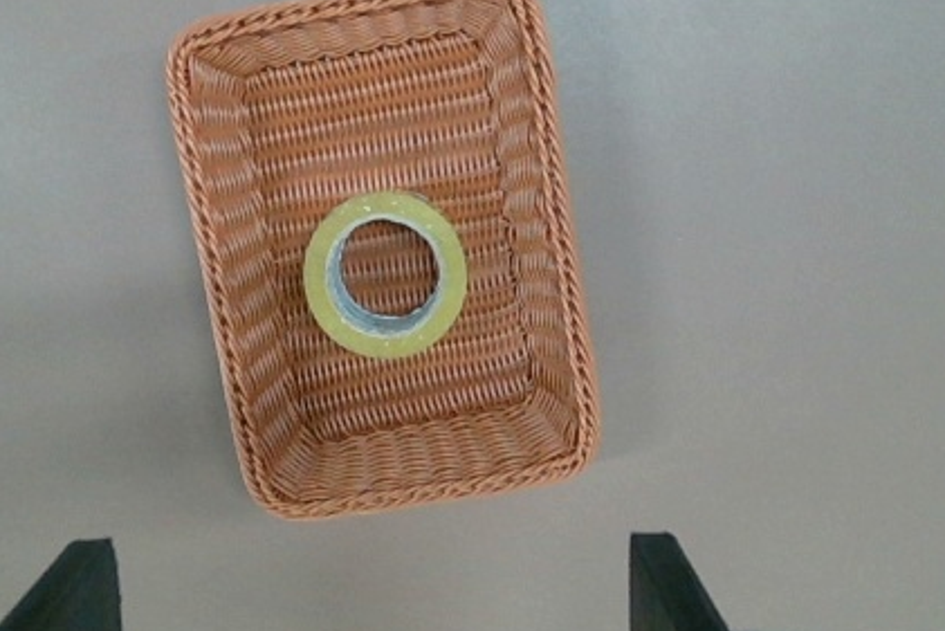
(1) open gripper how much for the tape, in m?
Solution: approximately 0.108 m
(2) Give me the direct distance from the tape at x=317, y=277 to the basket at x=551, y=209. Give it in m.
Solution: approximately 0.161 m
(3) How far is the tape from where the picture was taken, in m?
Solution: approximately 0.581 m
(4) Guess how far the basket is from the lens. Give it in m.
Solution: approximately 0.565 m
